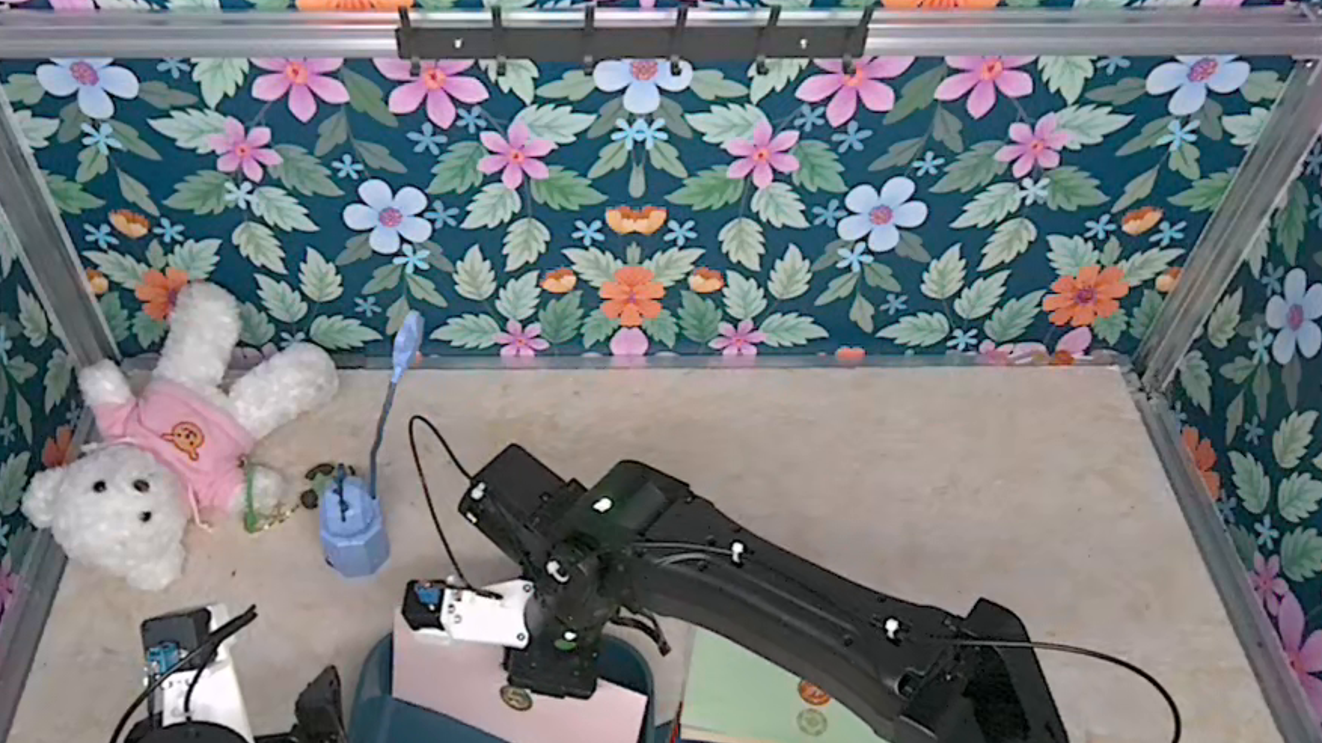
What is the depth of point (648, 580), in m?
0.639
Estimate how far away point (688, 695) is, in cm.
95.6
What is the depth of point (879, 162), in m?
1.074
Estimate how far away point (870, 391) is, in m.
1.208
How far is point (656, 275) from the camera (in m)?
1.176
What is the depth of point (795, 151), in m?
1.061
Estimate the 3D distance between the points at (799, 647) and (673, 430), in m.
0.594
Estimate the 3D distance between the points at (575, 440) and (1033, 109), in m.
0.539
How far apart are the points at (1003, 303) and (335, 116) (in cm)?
73.0
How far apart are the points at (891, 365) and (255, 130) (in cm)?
71.2
